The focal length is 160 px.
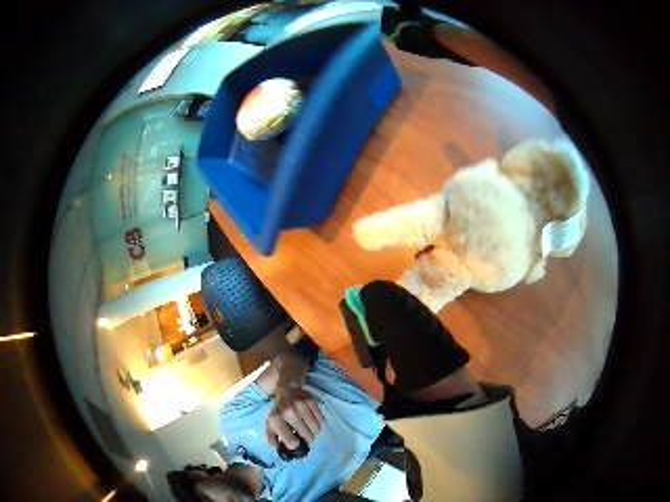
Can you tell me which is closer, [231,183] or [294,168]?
[294,168]

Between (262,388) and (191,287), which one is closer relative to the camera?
(262,388)

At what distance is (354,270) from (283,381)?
0.311m

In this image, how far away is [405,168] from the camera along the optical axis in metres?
0.122

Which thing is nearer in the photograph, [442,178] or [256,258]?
[442,178]

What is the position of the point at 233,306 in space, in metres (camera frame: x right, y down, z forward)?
(-0.416, 0.084, 0.582)

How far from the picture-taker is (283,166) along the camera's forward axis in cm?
8.5

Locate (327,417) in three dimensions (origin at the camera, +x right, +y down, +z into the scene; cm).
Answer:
(-1.8, 35.3, 34.9)

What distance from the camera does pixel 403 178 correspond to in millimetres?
127

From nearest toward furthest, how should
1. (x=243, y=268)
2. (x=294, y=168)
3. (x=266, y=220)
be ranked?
(x=294, y=168) < (x=266, y=220) < (x=243, y=268)

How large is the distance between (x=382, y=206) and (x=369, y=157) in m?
0.057

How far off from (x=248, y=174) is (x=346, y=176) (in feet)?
0.711

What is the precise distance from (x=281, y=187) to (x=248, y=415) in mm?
528

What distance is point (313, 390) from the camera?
388 millimetres

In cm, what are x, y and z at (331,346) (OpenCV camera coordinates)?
(-0.5, 10.3, 26.1)

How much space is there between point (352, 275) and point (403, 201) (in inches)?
3.93

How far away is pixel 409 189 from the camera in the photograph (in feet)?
0.419

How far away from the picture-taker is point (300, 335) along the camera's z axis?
0.505 m

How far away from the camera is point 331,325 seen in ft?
0.798

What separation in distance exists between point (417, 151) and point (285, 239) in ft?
0.703

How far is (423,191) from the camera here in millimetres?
121

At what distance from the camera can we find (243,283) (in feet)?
2.012

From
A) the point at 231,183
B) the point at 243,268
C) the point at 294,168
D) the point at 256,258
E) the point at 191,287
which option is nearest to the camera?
the point at 294,168
